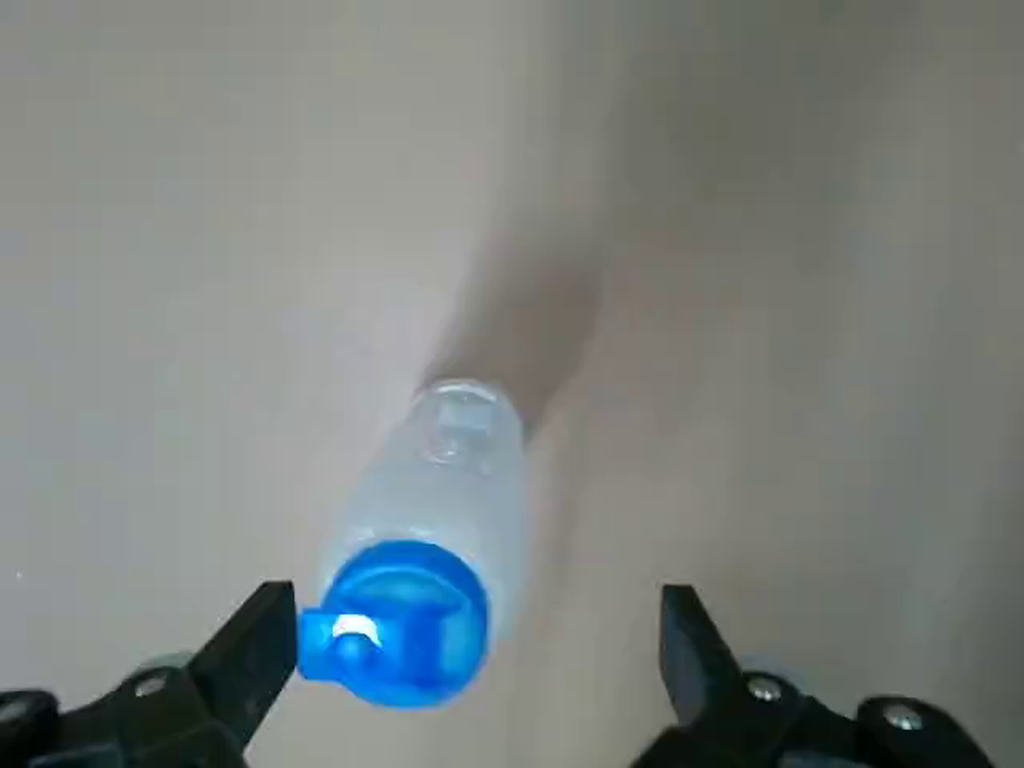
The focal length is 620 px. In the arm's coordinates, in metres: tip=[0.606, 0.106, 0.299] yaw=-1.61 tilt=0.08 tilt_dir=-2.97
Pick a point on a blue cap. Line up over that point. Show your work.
Blue cap: pixel (396, 632)
Where the gripper would land: (503, 380)
Offset right in the picture ~ -0.033 m
Offset up in the picture ~ -0.043 m
Picture right, in the arm's axes = (cos(yaw), sin(yaw)) = (cos(-1.61), sin(-1.61)) = (-0.039, -0.999)
Picture up, in the arm's axes = (-sin(yaw), cos(yaw)) = (0.999, -0.039)
Move = offset right * picture right + offset up * picture up = -0.033 * (-0.039, -0.999) + (-0.043) * (0.999, -0.039) = (-0.042, 0.035) m
Goal = tip + move = (0.606, 0.106) + (-0.042, 0.035) = (0.564, 0.141) m
Length of the move = sqrt((-0.042)**2 + 0.035**2) = 0.055 m
Lined up before the move (within 0.02 m)? 0.055 >= 0.02, so no
